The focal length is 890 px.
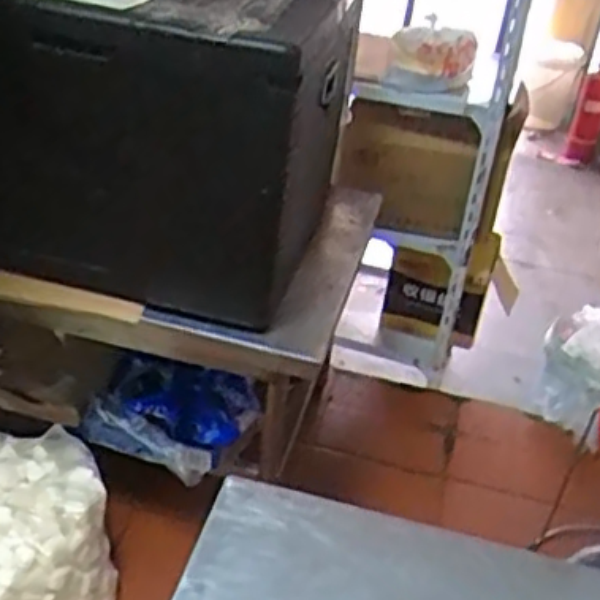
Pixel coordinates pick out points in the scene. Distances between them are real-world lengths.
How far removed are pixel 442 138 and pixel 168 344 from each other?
974 mm

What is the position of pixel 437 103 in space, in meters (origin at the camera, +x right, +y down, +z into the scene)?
(0.330, -0.471, 2.144)

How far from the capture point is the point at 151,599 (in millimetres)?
1783

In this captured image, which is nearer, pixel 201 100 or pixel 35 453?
pixel 201 100

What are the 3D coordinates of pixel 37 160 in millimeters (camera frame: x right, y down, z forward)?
(-428, -227, 1440)

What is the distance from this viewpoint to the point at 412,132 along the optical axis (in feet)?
7.50

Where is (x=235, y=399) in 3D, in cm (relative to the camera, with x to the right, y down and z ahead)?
(-13.2, 20.3, 182.0)

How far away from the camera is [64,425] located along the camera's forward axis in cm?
175.0

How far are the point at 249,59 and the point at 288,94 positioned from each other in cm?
7.8

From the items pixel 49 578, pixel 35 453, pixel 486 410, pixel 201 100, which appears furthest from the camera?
pixel 486 410

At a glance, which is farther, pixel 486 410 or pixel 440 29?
pixel 486 410

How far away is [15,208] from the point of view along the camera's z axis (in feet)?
4.88

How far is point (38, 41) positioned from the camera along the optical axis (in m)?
1.34

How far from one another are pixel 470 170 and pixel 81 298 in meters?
1.11

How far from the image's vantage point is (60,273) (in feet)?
5.04

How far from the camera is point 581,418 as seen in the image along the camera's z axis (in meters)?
2.54

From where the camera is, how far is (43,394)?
70.46 inches

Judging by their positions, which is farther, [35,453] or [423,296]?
[423,296]

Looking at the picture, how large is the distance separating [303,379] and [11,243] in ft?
1.84

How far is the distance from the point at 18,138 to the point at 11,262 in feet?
0.73

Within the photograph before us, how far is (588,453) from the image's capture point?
2291 millimetres

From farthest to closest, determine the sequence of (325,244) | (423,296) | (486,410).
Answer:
1. (423,296)
2. (486,410)
3. (325,244)

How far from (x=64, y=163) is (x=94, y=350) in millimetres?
668
